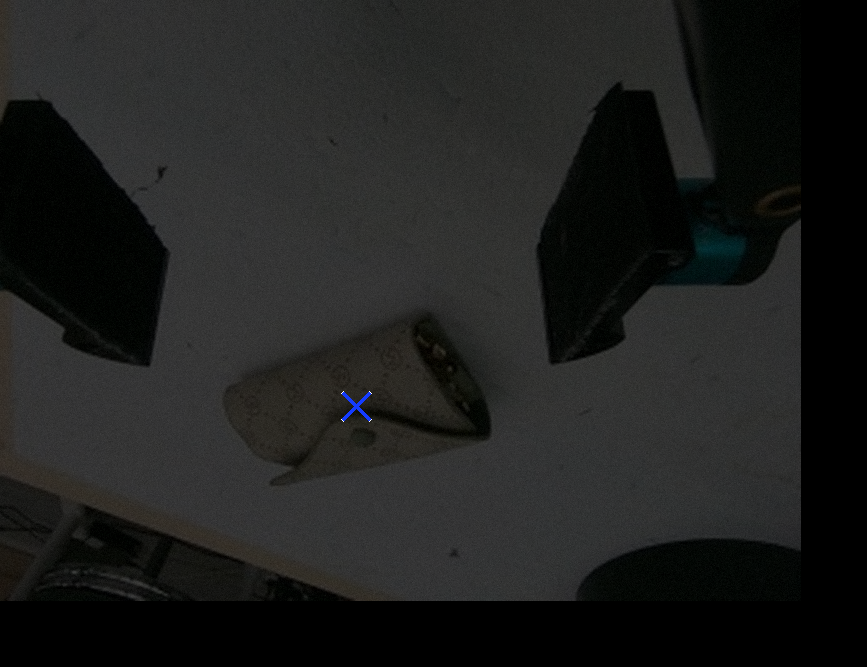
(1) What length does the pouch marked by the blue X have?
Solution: around 103 mm
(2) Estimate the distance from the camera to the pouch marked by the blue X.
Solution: around 217 mm
